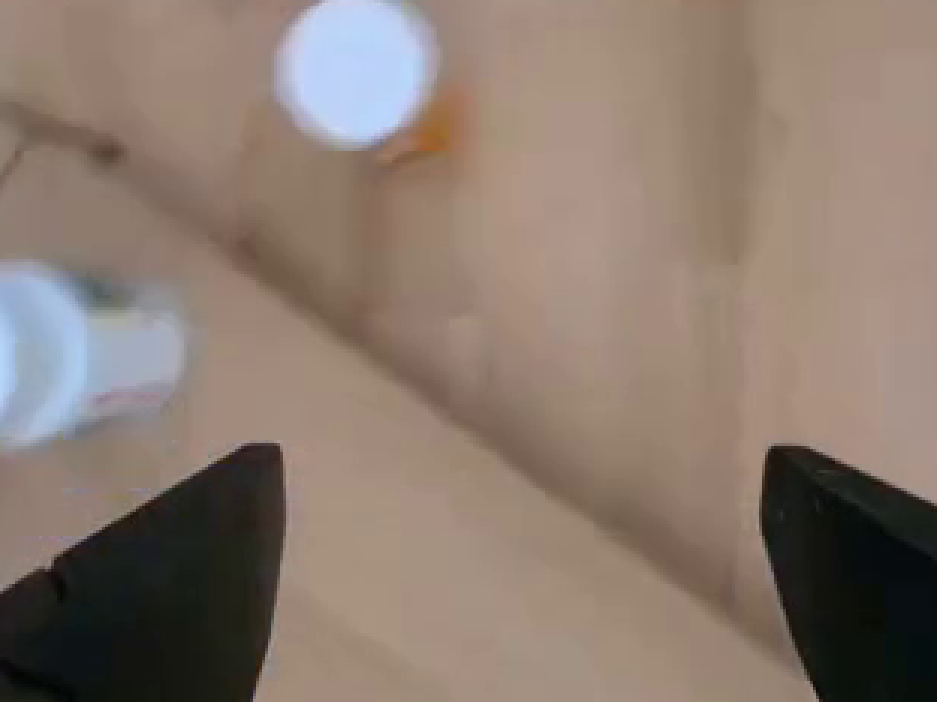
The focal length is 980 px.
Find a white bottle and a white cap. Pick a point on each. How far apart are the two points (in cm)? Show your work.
White bottle: pixel (10, 354), depth ≈ 22.9 cm
White cap: pixel (360, 49), depth ≈ 29.1 cm
Difference across the image ≈ 11.7 cm
Depth difference = 29.1 − 22.9 = 6.2 cm
Distance = √(difference across the image² + depth difference²) = √(11.7² + 6.2²) = 13.2 cm
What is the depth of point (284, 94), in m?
0.36
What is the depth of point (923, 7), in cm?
32.6
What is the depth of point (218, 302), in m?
0.32
